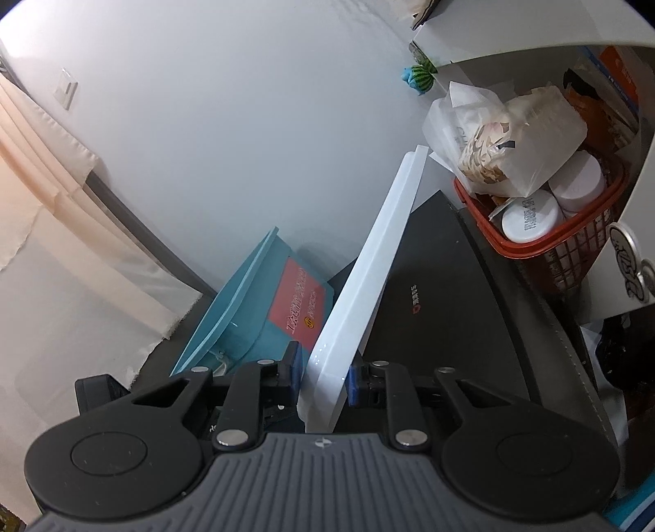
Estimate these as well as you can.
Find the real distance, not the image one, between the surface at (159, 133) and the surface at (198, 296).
They're about 33.6 centimetres apart.
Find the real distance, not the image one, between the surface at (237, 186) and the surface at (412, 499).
They're about 54.9 centimetres apart.
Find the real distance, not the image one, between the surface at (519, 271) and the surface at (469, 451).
They're about 31.8 centimetres apart.
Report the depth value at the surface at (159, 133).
The depth is 47.5 centimetres.
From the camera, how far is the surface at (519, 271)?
29.8 centimetres.
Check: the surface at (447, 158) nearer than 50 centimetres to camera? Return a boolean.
true
